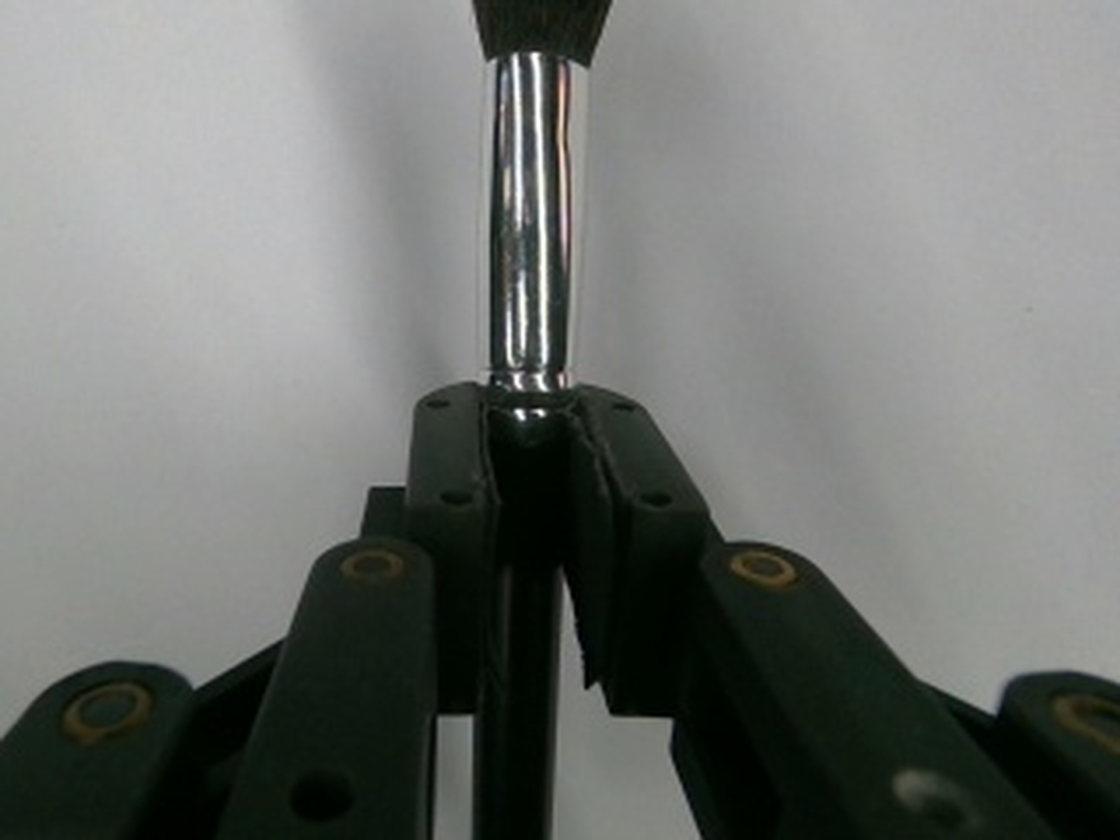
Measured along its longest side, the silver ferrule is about 3.9 centimetres.
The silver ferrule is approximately 1.0 centimetres in width.
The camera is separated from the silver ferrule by 8.0 centimetres.
